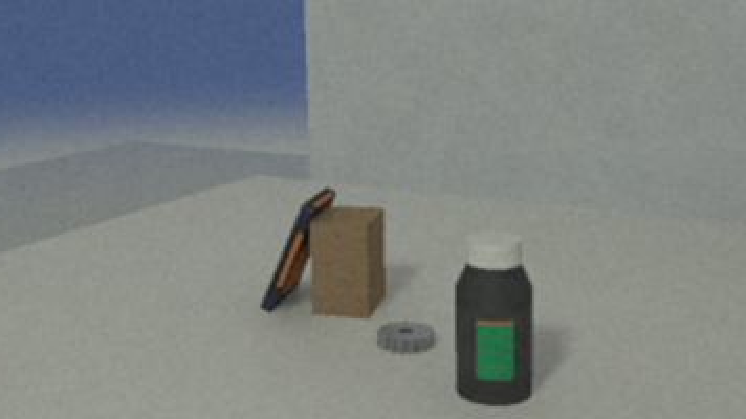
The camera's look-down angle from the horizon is 13 degrees.
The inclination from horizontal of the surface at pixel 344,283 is 90 degrees.
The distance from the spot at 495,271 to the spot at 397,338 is 11.2 centimeters.
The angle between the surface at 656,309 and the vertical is 90 degrees.
